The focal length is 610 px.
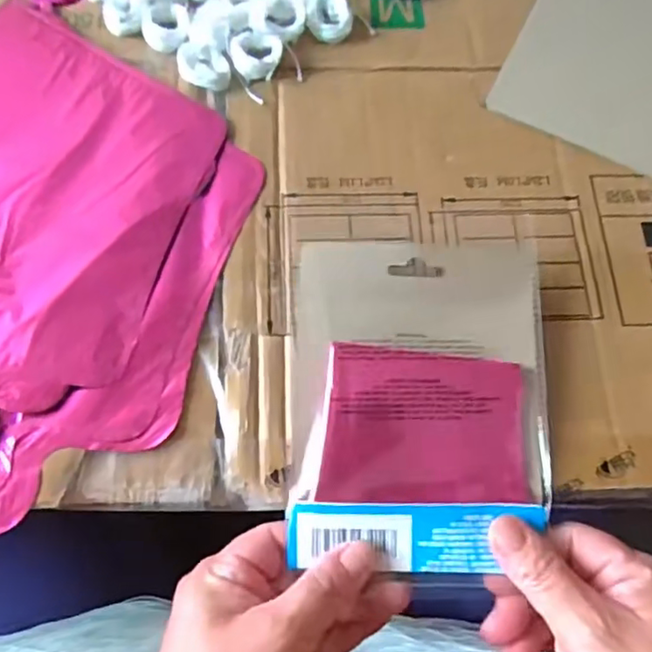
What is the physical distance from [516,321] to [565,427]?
56mm

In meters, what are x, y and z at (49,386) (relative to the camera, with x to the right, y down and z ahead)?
(-0.128, 0.028, 0.280)

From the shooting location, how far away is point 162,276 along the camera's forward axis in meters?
0.305

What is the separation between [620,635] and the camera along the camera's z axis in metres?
0.228

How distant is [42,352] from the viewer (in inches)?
11.21

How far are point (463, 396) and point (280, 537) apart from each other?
10.5 cm

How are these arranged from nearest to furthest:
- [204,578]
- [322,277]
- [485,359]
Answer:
[204,578], [485,359], [322,277]

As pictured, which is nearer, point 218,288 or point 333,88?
point 218,288

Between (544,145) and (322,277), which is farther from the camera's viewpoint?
(544,145)

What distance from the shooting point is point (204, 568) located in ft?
0.841

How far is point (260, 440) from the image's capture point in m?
0.284

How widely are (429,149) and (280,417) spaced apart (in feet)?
0.569

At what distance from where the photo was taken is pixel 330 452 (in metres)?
0.274

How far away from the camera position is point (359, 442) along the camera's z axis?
27.4 cm

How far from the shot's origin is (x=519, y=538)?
256 mm

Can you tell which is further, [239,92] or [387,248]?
[239,92]

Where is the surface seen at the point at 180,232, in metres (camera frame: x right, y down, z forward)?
(-0.076, -0.048, 0.315)

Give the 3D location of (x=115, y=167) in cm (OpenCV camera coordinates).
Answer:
(-11.3, -8.5, 32.5)

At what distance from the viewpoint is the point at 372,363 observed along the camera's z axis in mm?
282

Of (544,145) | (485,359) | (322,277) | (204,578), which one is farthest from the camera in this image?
(544,145)

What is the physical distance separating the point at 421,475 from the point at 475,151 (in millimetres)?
186

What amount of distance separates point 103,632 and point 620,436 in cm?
33.7

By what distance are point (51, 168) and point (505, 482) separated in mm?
281
